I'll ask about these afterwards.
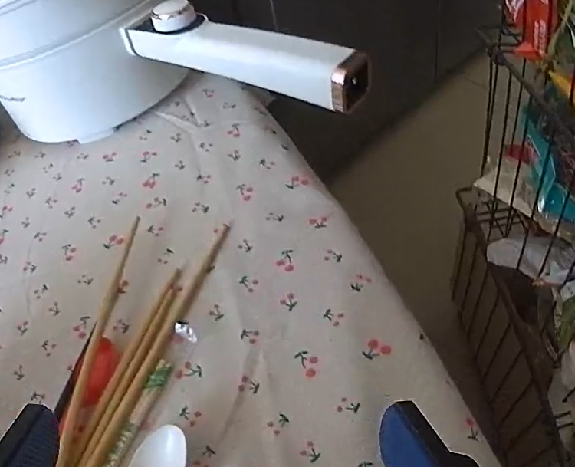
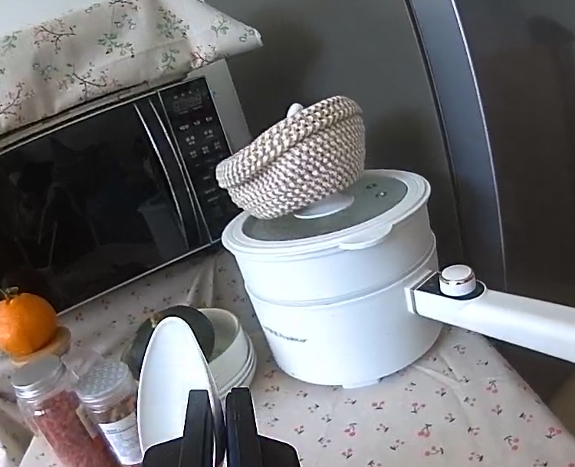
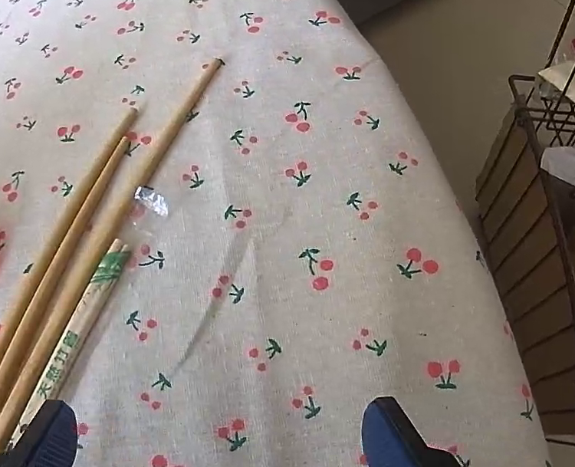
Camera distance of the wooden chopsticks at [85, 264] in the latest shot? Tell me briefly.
Somewhere near 189 millimetres.
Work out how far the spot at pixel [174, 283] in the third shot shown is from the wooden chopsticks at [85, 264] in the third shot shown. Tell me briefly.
It comes to 41 millimetres.
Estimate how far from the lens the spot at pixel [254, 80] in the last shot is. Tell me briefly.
Looks like 232 millimetres.
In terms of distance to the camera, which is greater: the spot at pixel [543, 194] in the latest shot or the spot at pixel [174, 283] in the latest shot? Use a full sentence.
The farther one is the spot at pixel [543, 194] in the latest shot.
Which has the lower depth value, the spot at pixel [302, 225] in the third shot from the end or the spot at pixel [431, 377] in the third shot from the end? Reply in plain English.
The spot at pixel [431, 377] in the third shot from the end, by the look of it.
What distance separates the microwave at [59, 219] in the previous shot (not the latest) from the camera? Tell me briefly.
Around 574 millimetres.
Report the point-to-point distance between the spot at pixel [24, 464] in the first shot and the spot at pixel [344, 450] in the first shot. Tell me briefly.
It's about 183 millimetres.
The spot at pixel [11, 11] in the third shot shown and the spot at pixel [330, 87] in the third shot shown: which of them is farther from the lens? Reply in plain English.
The spot at pixel [11, 11] in the third shot shown, by depth.
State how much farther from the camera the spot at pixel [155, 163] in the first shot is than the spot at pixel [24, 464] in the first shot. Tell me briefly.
Around 318 millimetres, I think.
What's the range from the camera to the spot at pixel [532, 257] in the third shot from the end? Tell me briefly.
341 millimetres.
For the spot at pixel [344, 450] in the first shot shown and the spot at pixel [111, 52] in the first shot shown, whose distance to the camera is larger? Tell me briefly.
The spot at pixel [111, 52] in the first shot shown.
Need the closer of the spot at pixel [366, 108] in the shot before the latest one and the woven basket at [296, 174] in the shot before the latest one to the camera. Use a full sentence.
The woven basket at [296, 174] in the shot before the latest one is the nearer one.
